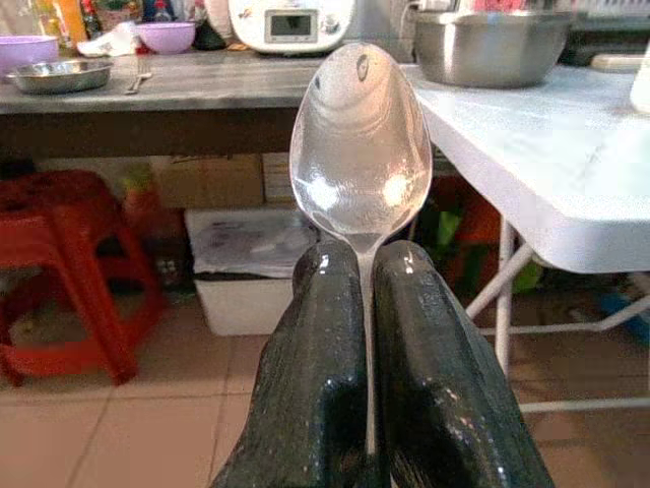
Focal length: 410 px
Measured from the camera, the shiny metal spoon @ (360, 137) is 5 in away.
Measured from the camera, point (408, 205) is 4 in away.
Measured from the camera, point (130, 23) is 41 in away.
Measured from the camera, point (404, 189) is 4 in away.
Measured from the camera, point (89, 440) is 37 in away.
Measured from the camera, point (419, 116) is 5 in away.
